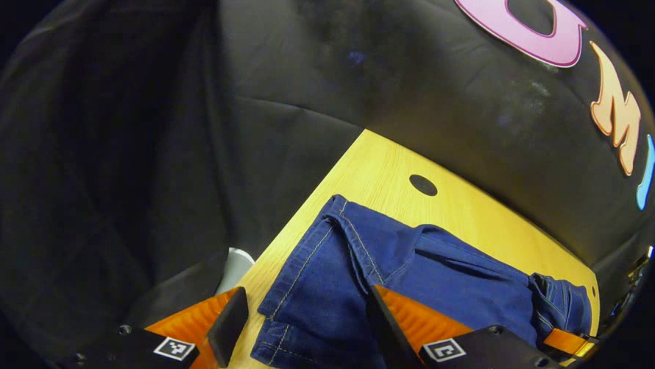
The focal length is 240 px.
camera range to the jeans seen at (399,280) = 183 mm
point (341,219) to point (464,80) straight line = 350 mm
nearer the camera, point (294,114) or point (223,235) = Point (294,114)
